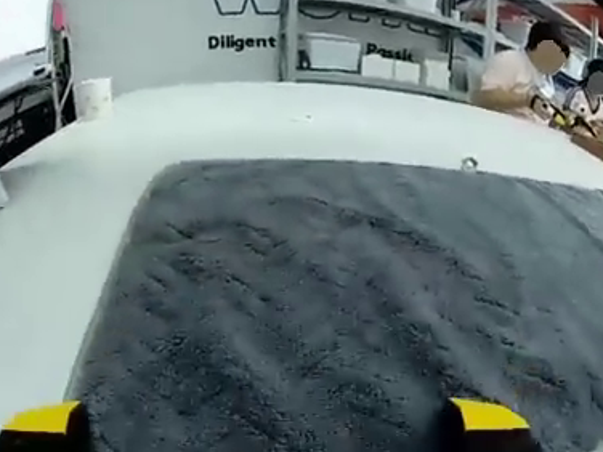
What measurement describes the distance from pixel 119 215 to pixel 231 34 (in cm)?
266.2

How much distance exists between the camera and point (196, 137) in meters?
0.429

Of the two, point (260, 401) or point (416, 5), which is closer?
point (260, 401)

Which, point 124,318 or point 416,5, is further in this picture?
point 416,5

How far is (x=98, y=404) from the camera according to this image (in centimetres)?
10.2

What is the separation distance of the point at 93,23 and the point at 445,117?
2.654 m

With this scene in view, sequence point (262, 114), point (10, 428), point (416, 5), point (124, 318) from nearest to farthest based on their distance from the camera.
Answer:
point (10, 428)
point (124, 318)
point (262, 114)
point (416, 5)

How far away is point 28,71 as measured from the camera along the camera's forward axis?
24.1 centimetres

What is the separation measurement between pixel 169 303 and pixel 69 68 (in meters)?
2.739

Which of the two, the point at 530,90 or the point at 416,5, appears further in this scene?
the point at 416,5

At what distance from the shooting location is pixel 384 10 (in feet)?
6.864

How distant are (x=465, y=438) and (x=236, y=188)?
248mm

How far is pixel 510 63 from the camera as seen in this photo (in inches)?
54.65

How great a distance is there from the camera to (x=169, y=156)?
0.358 metres

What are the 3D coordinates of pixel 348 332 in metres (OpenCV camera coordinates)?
(0.023, 0.049, 0.152)

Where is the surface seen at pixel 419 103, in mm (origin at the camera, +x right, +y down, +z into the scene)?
(349, -360, 905)

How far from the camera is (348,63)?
2.300m

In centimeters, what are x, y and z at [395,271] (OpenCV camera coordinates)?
(5.6, 2.6, 19.6)

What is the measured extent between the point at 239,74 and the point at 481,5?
237.1 cm

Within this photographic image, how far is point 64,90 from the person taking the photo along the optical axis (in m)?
1.995

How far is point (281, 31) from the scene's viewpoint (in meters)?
2.397

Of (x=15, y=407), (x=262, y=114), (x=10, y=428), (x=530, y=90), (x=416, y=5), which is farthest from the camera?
(x=416, y=5)

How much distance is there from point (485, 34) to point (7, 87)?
2808 mm
